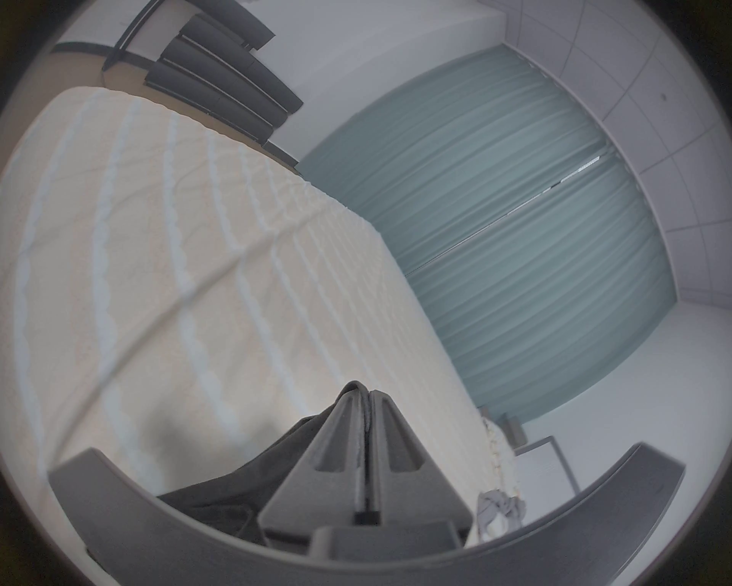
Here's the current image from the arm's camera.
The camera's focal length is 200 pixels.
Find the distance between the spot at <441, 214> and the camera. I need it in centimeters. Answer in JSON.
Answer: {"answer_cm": 140.6}
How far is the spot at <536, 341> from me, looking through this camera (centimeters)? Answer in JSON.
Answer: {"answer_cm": 121.1}
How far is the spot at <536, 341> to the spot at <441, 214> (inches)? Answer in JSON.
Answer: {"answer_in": 49.0}
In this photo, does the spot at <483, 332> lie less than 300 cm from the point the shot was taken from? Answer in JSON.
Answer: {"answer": true}
